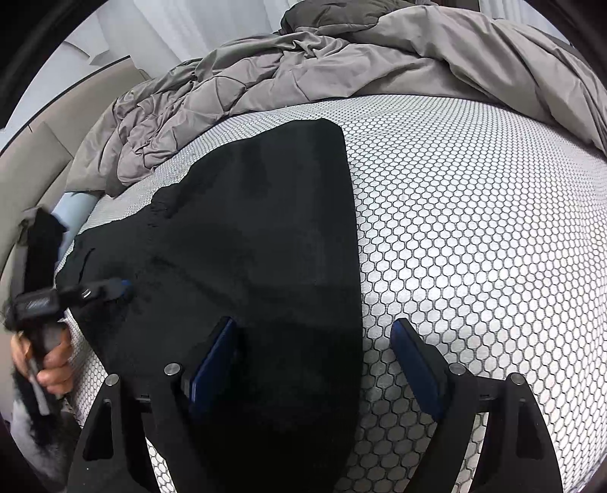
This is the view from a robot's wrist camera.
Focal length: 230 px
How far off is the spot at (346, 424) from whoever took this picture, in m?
0.096 m
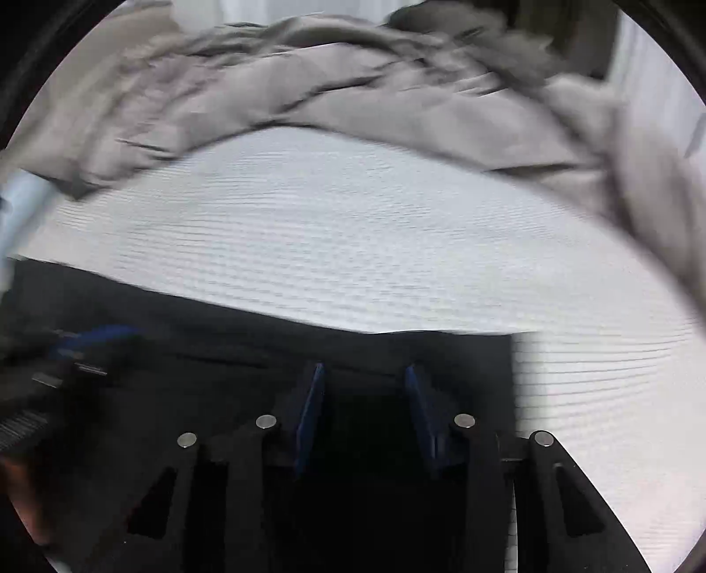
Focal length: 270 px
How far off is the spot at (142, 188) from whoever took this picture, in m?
0.256 m
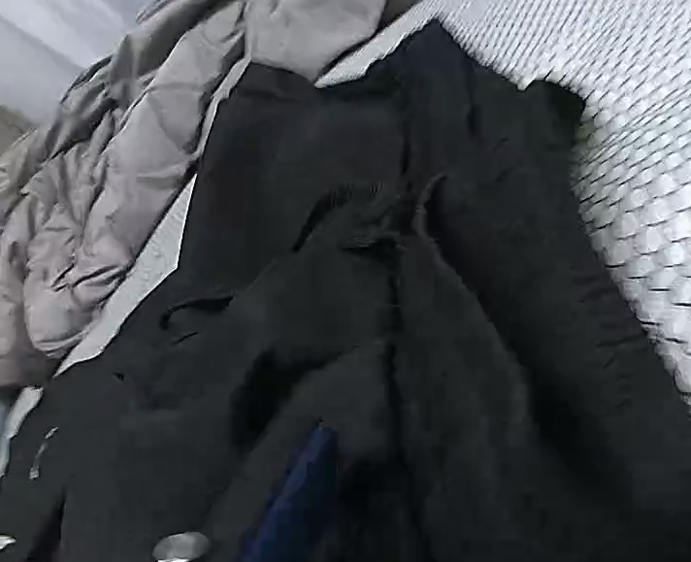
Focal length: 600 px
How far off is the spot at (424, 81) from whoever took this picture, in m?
0.309 m
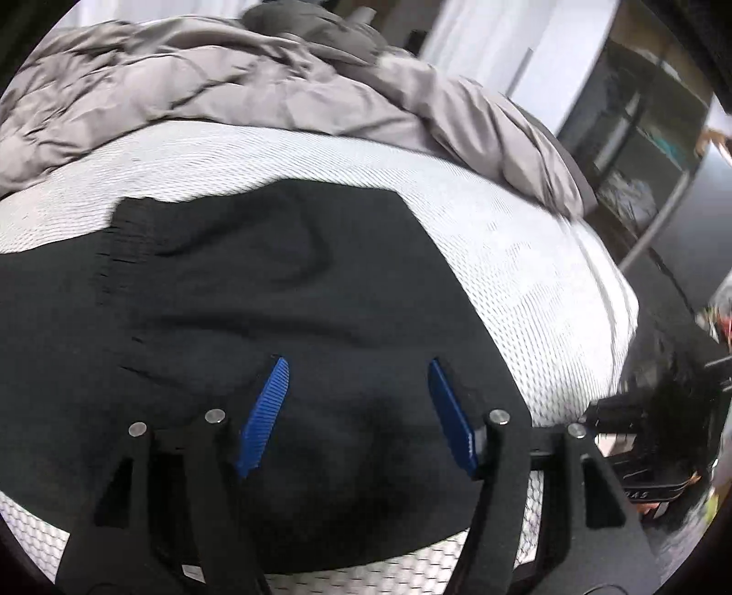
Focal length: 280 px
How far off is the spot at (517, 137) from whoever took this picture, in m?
0.555 m
